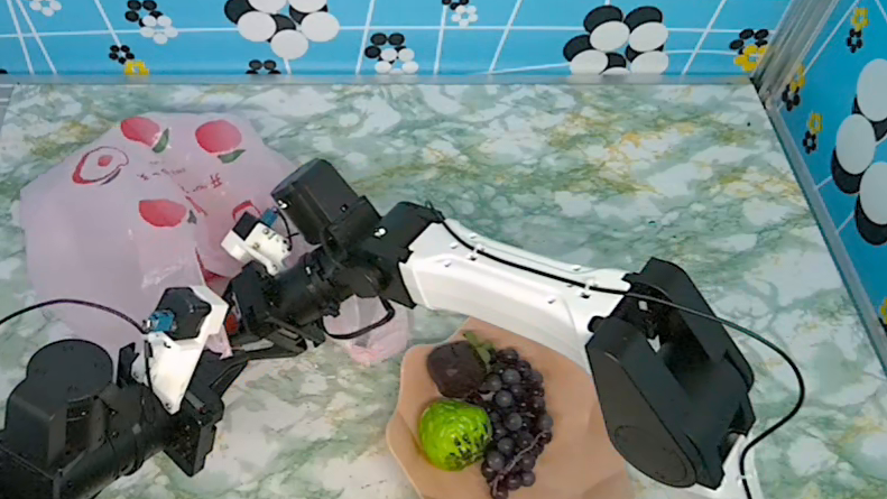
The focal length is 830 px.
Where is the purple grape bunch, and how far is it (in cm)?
(517, 449), 83.0 cm
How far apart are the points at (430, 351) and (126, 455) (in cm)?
38.3
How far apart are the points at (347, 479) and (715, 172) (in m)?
0.652
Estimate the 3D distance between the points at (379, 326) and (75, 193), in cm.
35.8
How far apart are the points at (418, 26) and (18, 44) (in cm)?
59.4
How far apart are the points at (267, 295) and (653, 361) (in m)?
0.360
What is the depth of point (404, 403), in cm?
87.0
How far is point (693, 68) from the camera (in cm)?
125.6
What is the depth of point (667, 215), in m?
1.078
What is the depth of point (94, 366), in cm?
56.2
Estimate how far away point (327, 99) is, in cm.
121.3
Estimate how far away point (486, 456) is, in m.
0.839
